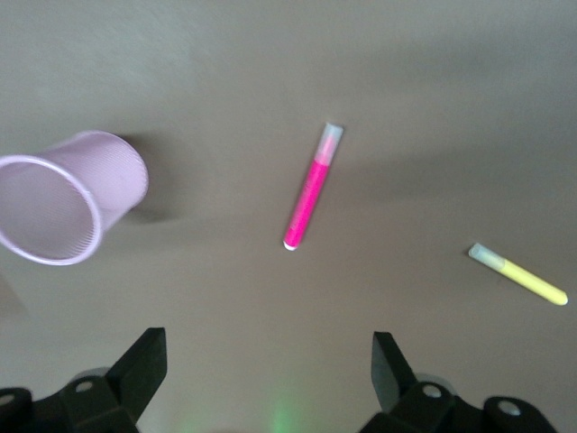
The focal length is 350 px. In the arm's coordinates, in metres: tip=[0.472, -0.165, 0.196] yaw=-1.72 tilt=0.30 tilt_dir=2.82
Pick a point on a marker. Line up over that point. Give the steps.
Marker: at (309, 194)
Going straight down, the gripper lands at: (290, 204)
Offset right in the image ~ 0.019 m
Offset up in the image ~ 0.014 m
Image right, in the arm's axes = (cos(yaw), sin(yaw)) = (cos(-1.72), sin(-1.72)) = (-0.149, -0.989)
Image up, in the arm's axes = (-sin(yaw), cos(yaw)) = (0.989, -0.149)
Move = offset right * image right + offset up * image up = 0.019 * (-0.149, -0.989) + 0.014 * (0.989, -0.149) = (0.011, -0.021) m
Goal = tip + move = (0.472, -0.165) + (0.011, -0.021) = (0.483, -0.186) m
Distance to move = sqrt(0.011**2 + (-0.021)**2) = 0.024 m
Lined up before moving (within 0.02 m)? 0.024 >= 0.02, so no
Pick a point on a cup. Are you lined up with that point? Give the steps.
Cup: at (63, 194)
Going straight down, the gripper lands at: (290, 204)
Offset right in the image ~ -0.218 m
Offset up in the image ~ 0.021 m
Image right, in the arm's axes = (cos(yaw), sin(yaw)) = (cos(-1.72), sin(-1.72)) = (-0.149, -0.989)
Image up, in the arm's axes = (-sin(yaw), cos(yaw)) = (0.989, -0.149)
Move = offset right * image right + offset up * image up = -0.218 * (-0.149, -0.989) + 0.021 * (0.989, -0.149) = (0.053, 0.212) m
Goal = tip + move = (0.472, -0.165) + (0.053, 0.212) = (0.525, 0.047) m
Distance to move = sqrt(0.053**2 + 0.212**2) = 0.219 m
Lined up (within 0.02 m)? 0.219 >= 0.02, so no
